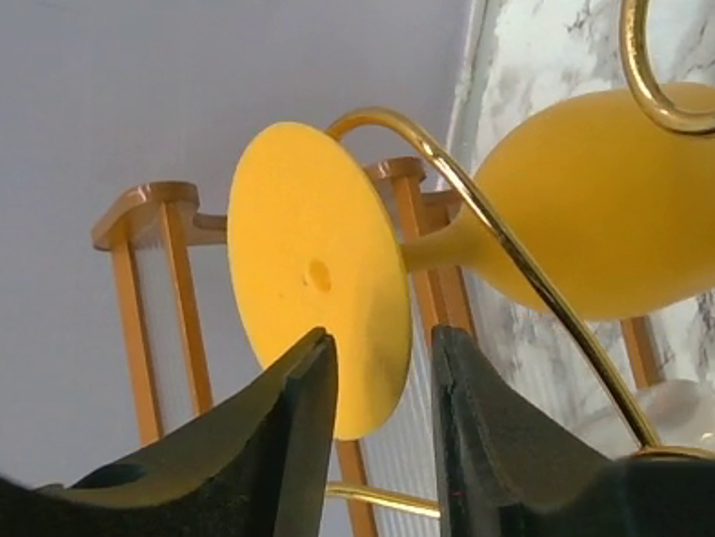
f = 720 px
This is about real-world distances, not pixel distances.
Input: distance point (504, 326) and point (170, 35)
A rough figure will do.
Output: 0.34m.
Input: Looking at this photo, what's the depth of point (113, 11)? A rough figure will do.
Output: 0.46m.
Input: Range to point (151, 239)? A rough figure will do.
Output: 0.45m.
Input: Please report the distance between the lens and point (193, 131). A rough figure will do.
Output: 0.51m.
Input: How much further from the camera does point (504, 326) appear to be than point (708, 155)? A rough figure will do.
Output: 0.38m.
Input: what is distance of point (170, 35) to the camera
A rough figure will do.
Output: 0.48m.
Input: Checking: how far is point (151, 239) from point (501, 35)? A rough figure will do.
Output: 0.32m.
